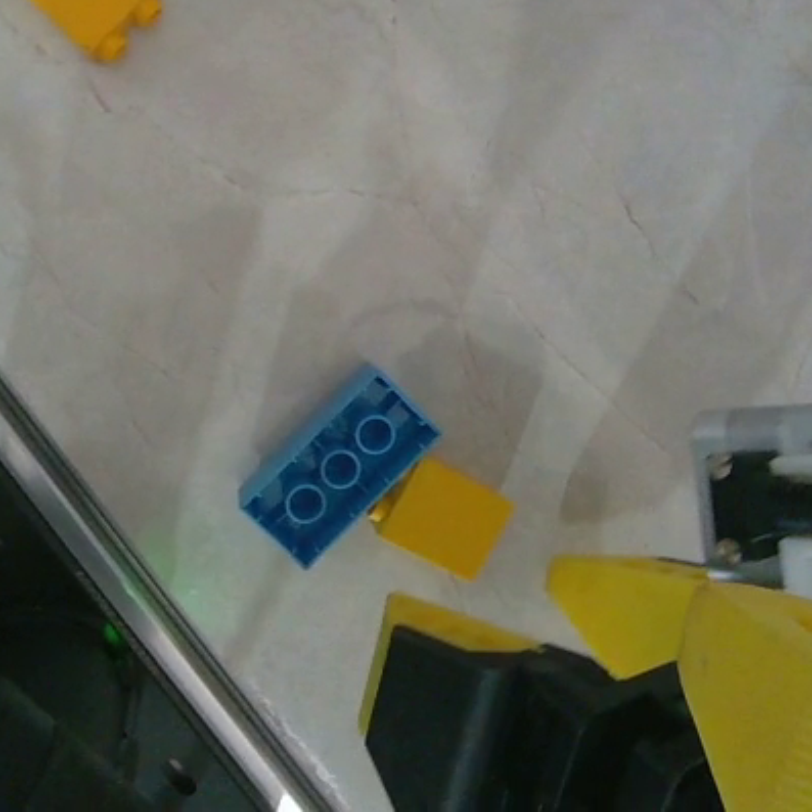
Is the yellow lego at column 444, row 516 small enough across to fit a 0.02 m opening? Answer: No
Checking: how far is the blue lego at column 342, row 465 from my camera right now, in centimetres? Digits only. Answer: 26.3
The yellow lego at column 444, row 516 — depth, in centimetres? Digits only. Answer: 27.3
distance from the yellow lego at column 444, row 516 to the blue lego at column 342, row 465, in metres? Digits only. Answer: 0.041
